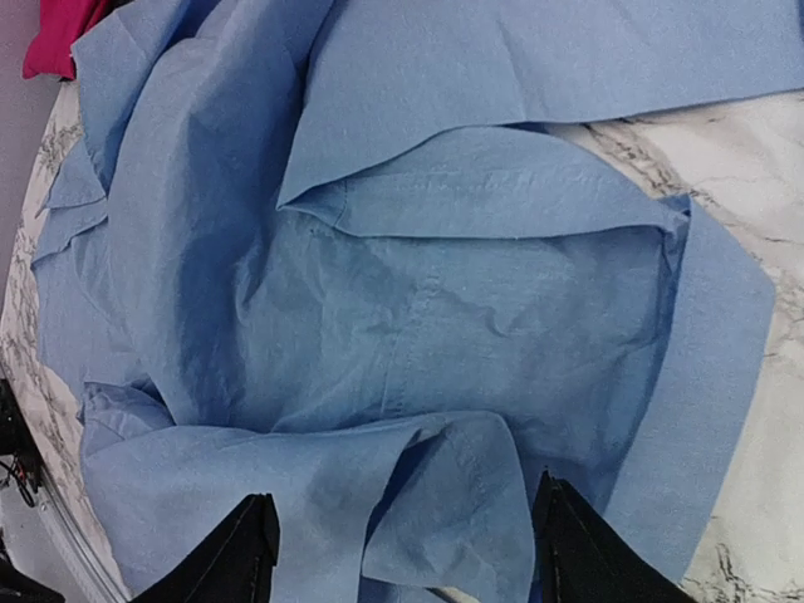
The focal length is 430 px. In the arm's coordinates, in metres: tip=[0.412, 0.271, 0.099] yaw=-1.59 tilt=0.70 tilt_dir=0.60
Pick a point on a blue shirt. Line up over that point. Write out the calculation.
Blue shirt: at (503, 503)
Spot straight below the gripper: (463, 460)
Error right in the picture ~ 0.013 m
Error up in the picture ~ -0.018 m
Picture right, in the arm's axes = (cos(yaw), sin(yaw)) = (cos(-1.59), sin(-1.59)) = (-0.019, -1.000)
Picture up, in the arm's axes = (-sin(yaw), cos(yaw)) = (1.000, -0.019)
Move = error right * picture right + error up * picture up = 0.013 * (-0.019, -1.000) + (-0.018) * (1.000, -0.019) = (-0.018, -0.013) m
Target = tip + move = (0.412, 0.271) + (-0.018, -0.013) = (0.394, 0.258) m
Distance to move = sqrt((-0.018)**2 + (-0.013)**2) = 0.022 m
Already lined up (within 0.02 m)? 0.022 >= 0.02, so no
